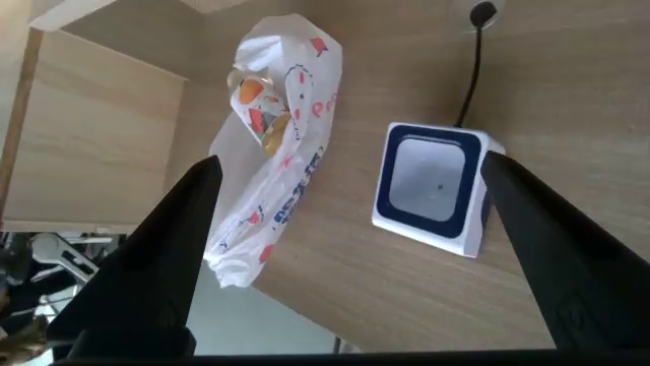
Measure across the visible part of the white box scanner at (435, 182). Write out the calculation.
Real size ≈ 9.8 cm
Edges: (421, 241), (449, 128)
Size in pixels = sqrt((449 - 421)^2 + (241 - 128)^2) = 116 px
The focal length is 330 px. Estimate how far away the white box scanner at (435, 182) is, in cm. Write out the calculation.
Distance = focal length * real size / size in pixels = 330 * 9.8 / 116 = 27.9 cm
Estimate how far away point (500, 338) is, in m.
0.281
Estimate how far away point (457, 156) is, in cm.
27.2
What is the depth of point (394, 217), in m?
0.296
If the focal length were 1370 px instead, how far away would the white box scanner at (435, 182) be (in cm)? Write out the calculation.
Distance = focal length * real size / size in pixels = 1370 * 9.8 / 116 = 115.7 cm
